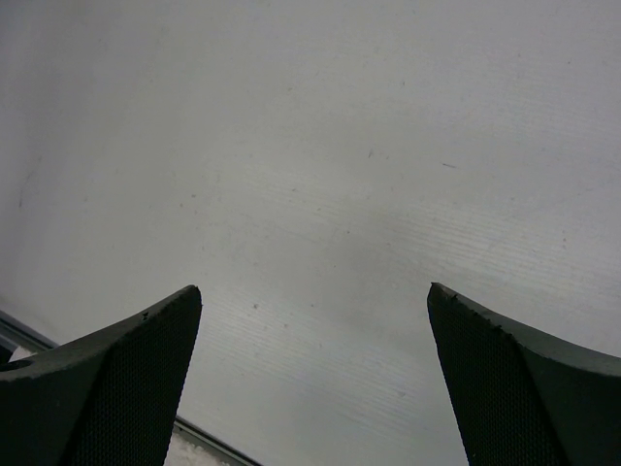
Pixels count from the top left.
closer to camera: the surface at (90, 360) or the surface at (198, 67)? the surface at (90, 360)
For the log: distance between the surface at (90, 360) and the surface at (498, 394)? 3.7 inches
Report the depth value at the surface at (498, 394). 3.6 inches
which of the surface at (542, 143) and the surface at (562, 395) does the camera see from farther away the surface at (542, 143)
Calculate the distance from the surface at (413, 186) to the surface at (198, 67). 9.9 inches
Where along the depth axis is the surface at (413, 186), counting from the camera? 11.9 inches
